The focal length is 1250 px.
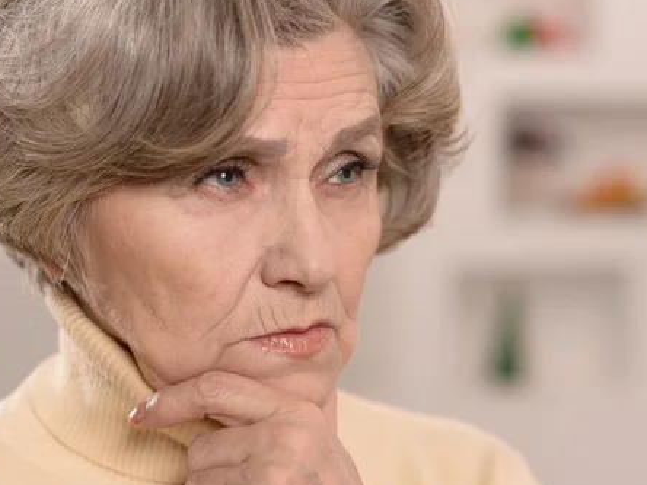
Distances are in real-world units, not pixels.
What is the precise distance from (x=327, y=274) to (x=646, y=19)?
298 cm

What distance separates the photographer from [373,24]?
4.34 ft

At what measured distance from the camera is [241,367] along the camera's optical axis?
1.22 meters

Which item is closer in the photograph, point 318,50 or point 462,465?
point 318,50

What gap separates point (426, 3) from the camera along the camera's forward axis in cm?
138

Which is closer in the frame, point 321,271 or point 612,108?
point 321,271

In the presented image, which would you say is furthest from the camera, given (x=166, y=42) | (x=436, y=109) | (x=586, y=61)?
(x=586, y=61)

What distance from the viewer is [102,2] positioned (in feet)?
3.69

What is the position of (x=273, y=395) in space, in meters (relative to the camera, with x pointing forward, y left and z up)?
(1.21, 0.05, -0.15)

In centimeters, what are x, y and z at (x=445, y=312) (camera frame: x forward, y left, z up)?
(393, -38, -22)

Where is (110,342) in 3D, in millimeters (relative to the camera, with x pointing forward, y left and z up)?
(1279, 218, -103)

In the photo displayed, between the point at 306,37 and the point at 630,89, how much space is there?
288cm

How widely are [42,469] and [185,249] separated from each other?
30 cm

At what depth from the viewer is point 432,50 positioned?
1.40 meters

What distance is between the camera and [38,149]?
1.19 metres

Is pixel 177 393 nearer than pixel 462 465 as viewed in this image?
Yes

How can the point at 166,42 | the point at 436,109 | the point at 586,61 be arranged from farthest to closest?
the point at 586,61 → the point at 436,109 → the point at 166,42

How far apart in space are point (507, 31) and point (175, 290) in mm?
3029

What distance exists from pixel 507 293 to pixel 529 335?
0.53 feet

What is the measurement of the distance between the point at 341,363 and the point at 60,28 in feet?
1.43

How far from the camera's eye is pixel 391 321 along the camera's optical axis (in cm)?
386

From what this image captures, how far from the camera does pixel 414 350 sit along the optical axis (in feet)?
12.7

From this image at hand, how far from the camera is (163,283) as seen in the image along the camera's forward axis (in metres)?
1.20
